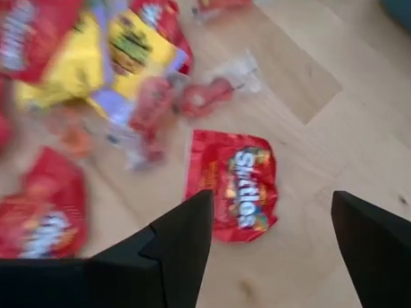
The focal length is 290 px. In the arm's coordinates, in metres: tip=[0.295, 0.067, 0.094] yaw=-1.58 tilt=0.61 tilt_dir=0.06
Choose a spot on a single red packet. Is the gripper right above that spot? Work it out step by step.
Single red packet: pixel (234, 196)
Going straight down, the gripper lands at: (268, 209)
Offset right in the image ≈ -0.023 m
Offset up in the image ≈ 0.009 m
Image right, in the arm's axes = (cos(yaw), sin(yaw)) = (cos(-1.58), sin(-1.58)) = (-0.009, -1.000)
Image up, in the arm's axes = (-sin(yaw), cos(yaw)) = (1.000, -0.009)
Move = offset right × image right + offset up × image up = -0.023 × (-0.009, -1.000) + 0.009 × (1.000, -0.009) = (0.009, 0.023) m
Target = tip + move = (0.295, 0.067) + (0.009, 0.023) = (0.304, 0.090) m
Length of the move = √(0.009² + 0.023²) = 0.025 m
Lined up (within 0.02 m)? 0.025 ≥ 0.02, so no
